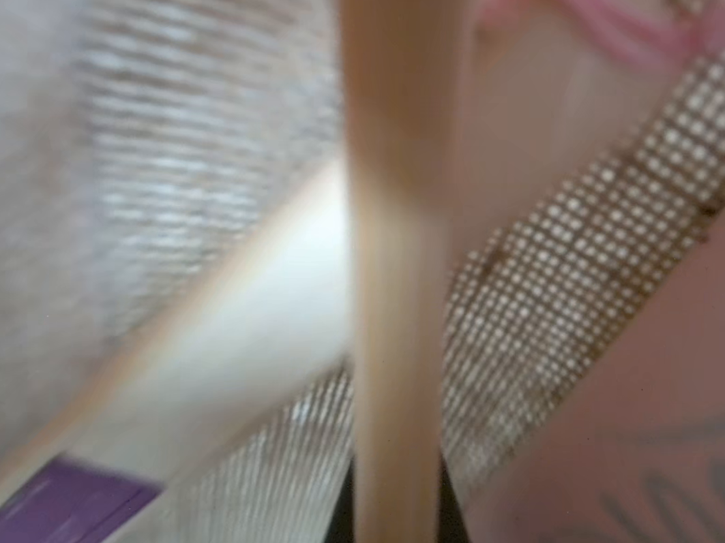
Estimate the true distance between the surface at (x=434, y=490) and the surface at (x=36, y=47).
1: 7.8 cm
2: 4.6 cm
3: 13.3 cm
1
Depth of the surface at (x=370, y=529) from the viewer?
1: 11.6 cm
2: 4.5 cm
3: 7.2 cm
3
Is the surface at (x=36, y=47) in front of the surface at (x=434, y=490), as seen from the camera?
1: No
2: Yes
2
